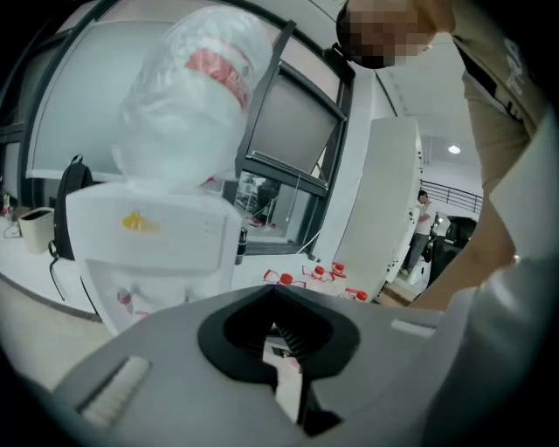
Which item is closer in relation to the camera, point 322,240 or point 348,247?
point 348,247

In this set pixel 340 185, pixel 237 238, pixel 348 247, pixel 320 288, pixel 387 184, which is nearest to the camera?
pixel 237 238

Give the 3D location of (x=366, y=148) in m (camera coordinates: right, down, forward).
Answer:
(0.790, -0.643, 0.952)

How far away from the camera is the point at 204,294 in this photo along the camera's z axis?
9.20 inches

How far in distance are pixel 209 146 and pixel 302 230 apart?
1.340 meters

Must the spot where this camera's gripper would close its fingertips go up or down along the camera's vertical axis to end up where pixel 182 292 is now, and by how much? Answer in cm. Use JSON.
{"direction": "down", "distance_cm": 9.2}

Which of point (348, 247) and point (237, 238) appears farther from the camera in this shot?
point (348, 247)

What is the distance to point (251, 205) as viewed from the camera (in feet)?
3.728

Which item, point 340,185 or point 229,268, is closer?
point 229,268

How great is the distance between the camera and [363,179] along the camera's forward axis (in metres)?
0.976

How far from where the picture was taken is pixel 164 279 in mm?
188

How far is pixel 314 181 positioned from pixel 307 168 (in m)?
0.167

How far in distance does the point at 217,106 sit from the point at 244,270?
33.28 inches

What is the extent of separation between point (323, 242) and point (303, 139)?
974mm

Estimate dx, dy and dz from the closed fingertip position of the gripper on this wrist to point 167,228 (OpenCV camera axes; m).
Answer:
(-0.159, -0.044, 0.040)

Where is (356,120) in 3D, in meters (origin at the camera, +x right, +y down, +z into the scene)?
(0.799, -1.020, 1.012)

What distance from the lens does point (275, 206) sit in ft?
4.208

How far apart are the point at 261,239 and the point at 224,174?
3.419 ft

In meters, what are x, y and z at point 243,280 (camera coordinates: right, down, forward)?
(-0.204, 0.358, 0.738)

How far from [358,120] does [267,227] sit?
1.428m

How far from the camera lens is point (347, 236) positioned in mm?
1059

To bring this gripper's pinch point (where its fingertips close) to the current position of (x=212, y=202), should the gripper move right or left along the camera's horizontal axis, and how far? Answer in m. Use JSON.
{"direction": "left", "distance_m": 0.117}

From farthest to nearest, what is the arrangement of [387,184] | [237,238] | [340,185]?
[340,185]
[387,184]
[237,238]

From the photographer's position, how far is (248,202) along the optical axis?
1.098 metres

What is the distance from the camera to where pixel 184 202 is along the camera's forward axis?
167 mm

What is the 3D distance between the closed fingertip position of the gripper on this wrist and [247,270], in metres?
0.803

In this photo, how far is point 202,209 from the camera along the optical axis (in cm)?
17.6
